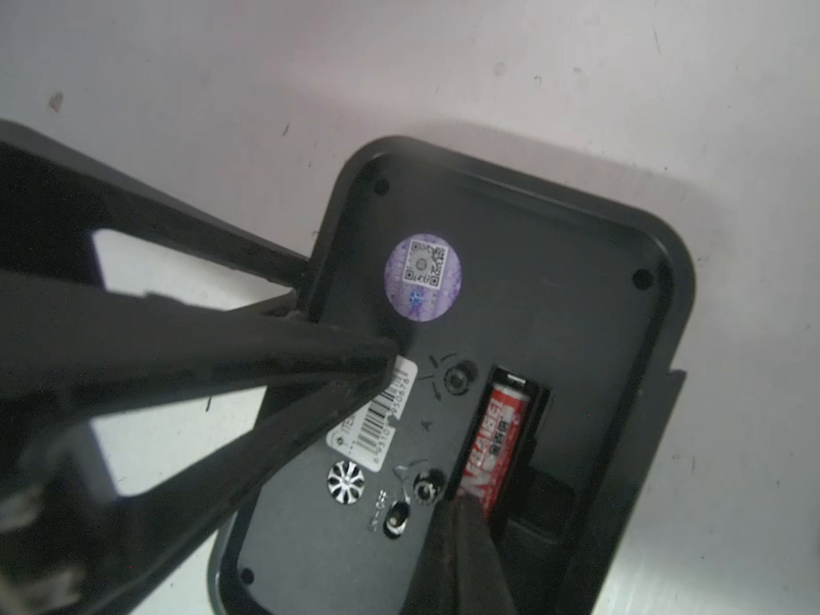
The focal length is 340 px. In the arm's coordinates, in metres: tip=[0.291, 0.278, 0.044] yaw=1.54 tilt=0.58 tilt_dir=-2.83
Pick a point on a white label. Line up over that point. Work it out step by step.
White label: pixel (382, 424)
Where the gripper would land: (430, 494)
Offset right in the picture ≈ -0.017 m
Offset up in the picture ≈ 0.019 m
Picture right, in the arm's axes = (cos(yaw), sin(yaw)) = (cos(1.54), sin(1.54)) = (0.031, 1.000)
Picture up, in the arm's axes = (-sin(yaw), cos(yaw)) = (-1.000, 0.031)
Move = offset right × picture right + offset up × picture up = -0.017 × (0.031, 1.000) + 0.019 × (-1.000, 0.031) = (-0.020, -0.016) m
New position = tip + move = (0.291, 0.278) + (-0.020, -0.016) = (0.271, 0.262) m
Distance to move = √((-0.020)² + (-0.016)²) = 0.026 m
Lined up to begin with (within 0.02 m)? 0.026 ≥ 0.02, so no
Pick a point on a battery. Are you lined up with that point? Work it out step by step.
Battery: pixel (496, 442)
Where the gripper would land: (430, 494)
Offset right in the picture ≈ 0.019 m
Offset up in the picture ≈ 0.018 m
Picture right, in the arm's axes = (cos(yaw), sin(yaw)) = (cos(1.54), sin(1.54)) = (0.031, 1.000)
Picture up, in the arm's axes = (-sin(yaw), cos(yaw)) = (-1.000, 0.031)
Move = offset right × picture right + offset up × picture up = 0.019 × (0.031, 1.000) + 0.018 × (-1.000, 0.031) = (-0.017, 0.020) m
New position = tip + move = (0.291, 0.278) + (-0.017, 0.020) = (0.274, 0.298) m
Distance to move = √((-0.017)² + 0.020²) = 0.026 m
Lined up (within 0.02 m)? 0.026 ≥ 0.02, so no
